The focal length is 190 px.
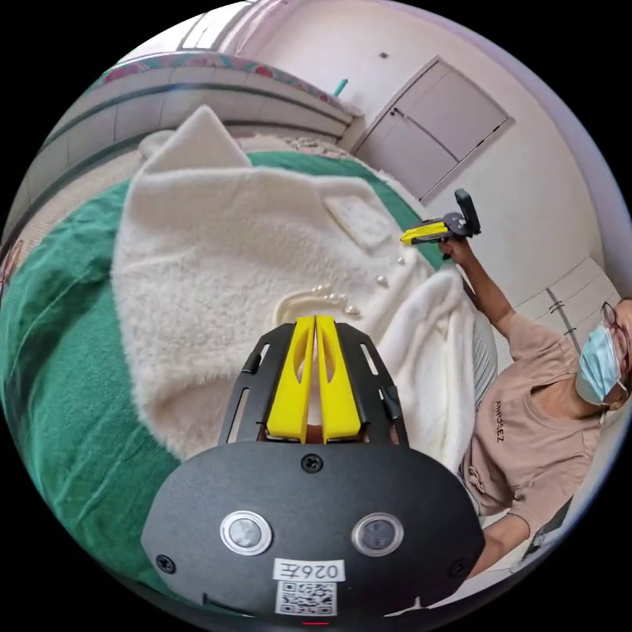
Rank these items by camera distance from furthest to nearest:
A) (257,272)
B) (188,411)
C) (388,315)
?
(388,315) → (257,272) → (188,411)

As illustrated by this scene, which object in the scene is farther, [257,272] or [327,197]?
[327,197]

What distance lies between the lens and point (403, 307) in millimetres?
342

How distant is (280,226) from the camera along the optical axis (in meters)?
0.25

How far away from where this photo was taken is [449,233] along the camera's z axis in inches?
13.04

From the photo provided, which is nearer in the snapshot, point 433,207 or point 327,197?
point 327,197

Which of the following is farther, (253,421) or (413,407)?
(413,407)

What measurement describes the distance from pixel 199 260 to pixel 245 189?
11.9 cm

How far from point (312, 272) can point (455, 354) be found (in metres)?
0.38

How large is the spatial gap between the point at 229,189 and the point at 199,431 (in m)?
0.28

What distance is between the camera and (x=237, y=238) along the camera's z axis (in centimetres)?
21.0

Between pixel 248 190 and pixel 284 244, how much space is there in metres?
0.10

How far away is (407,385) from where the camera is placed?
26.6 cm

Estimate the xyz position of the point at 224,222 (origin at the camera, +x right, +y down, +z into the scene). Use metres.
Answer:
(-0.119, -0.125, 0.198)

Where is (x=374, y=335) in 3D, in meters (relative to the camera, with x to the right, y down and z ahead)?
(0.088, 0.021, 0.277)

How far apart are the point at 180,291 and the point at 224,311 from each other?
52mm

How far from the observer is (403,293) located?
0.37 m

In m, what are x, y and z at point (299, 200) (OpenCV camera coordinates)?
(-0.031, -0.212, 0.283)

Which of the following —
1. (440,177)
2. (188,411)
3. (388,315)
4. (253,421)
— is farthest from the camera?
(440,177)

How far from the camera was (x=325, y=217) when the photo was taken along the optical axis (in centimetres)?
34.4

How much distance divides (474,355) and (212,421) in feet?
2.34

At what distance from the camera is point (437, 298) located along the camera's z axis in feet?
1.37

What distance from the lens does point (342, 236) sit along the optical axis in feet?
1.15
